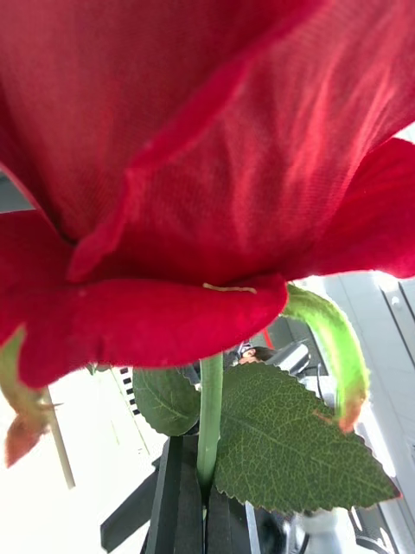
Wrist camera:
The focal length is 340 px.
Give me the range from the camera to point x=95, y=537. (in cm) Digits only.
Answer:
57.0
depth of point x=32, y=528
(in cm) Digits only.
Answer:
43.8
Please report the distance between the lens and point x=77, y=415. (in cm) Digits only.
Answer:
64.5
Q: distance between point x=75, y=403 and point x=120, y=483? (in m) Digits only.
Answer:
0.171
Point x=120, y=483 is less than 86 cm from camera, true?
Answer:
Yes
